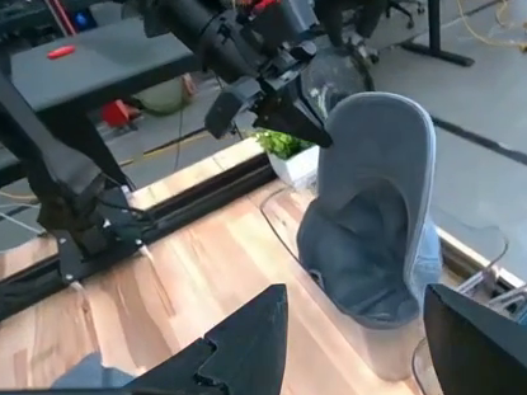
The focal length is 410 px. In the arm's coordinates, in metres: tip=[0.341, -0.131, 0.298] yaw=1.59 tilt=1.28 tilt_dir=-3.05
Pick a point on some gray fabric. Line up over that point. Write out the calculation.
Gray fabric: pixel (368, 241)
Where the gripper would land: below the image
Gap right in the image ≈ -0.008 m
Gap up in the image ≈ 0.251 m
Image right, in the arm's axes = (cos(yaw), sin(yaw)) = (cos(1.59), sin(1.59)) = (-0.019, 1.000)
Image up, in the arm's axes = (-sin(yaw), cos(yaw)) = (-1.000, -0.019)
Move = gap right × image right + gap up × image up = -0.008 × (-0.019, 1.000) + 0.251 × (-1.000, -0.019) = (-0.251, -0.013) m
New position = tip + move = (0.341, -0.131) + (-0.251, -0.013) = (0.090, -0.144) m
Distance to move = √((-0.251)² + (-0.013)²) = 0.251 m
Lined up already (within 0.02 m)? 0.251 ≥ 0.02, so no
